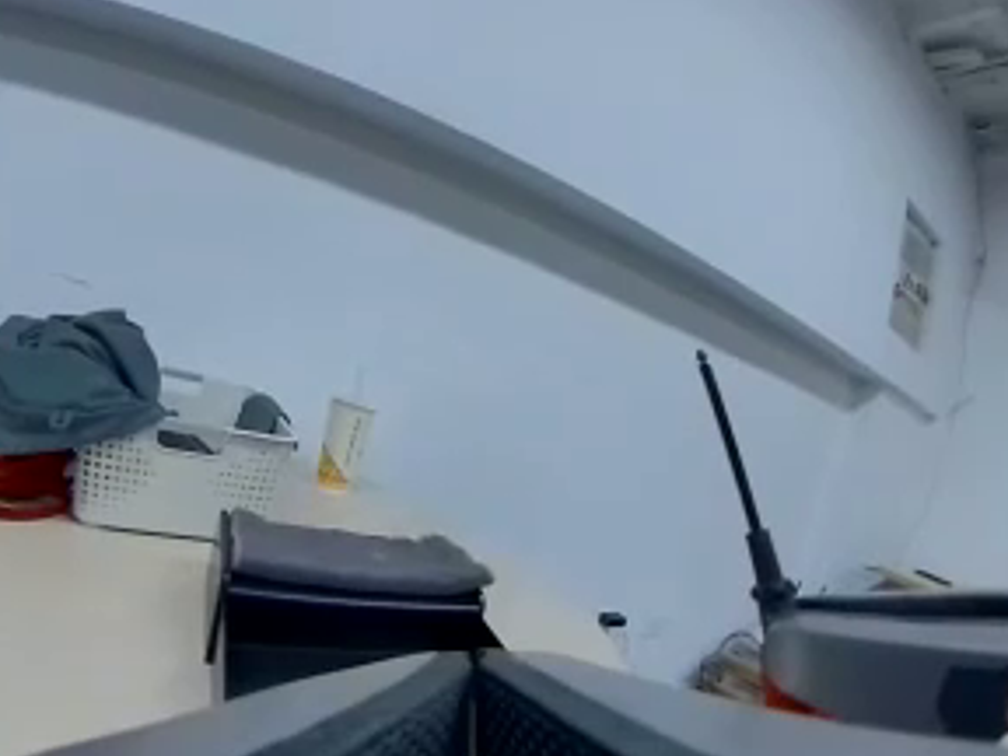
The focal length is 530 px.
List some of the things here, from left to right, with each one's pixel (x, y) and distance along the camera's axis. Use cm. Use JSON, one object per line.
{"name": "white plastic basket", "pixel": [176, 477], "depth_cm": 53.4}
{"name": "black box", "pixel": [260, 635], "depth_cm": 39.8}
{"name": "gray cloth", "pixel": [264, 551], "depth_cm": 41.9}

